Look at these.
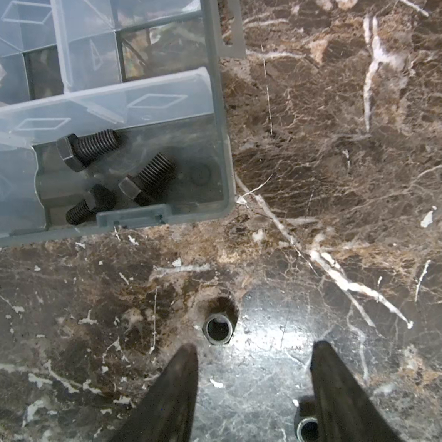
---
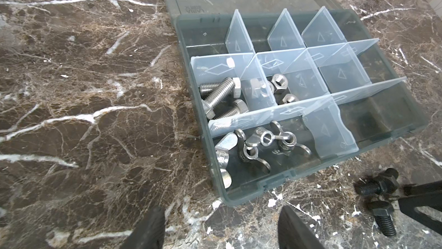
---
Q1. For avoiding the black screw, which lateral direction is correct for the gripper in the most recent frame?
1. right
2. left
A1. 2. left

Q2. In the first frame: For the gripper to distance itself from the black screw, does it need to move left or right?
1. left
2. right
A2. 2. right

